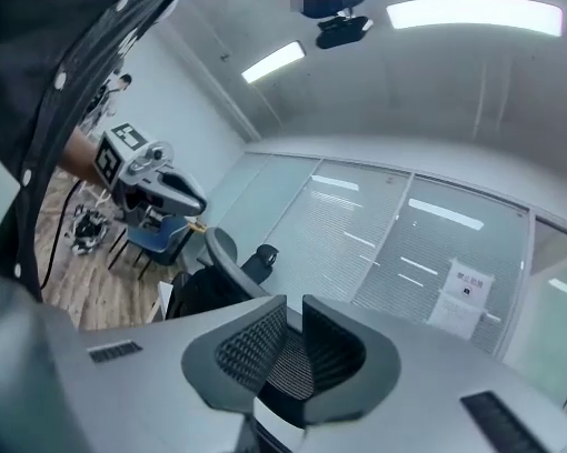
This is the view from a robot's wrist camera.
### From where this photo was taken, how far away is the spot at pixel <354, 237>?
1.33 metres

### Let me know the depth of the spot at pixel <369, 214>.
1.33 metres

### What's the camera depth reading for the spot at pixel <368, 305>?
1.04 metres

### Say how far the spot at pixel <287, 180> is from the spot at pixel <369, 214>.
1.19 metres

### Depth of the spot at pixel <287, 180> from the viewer?
2.15 metres

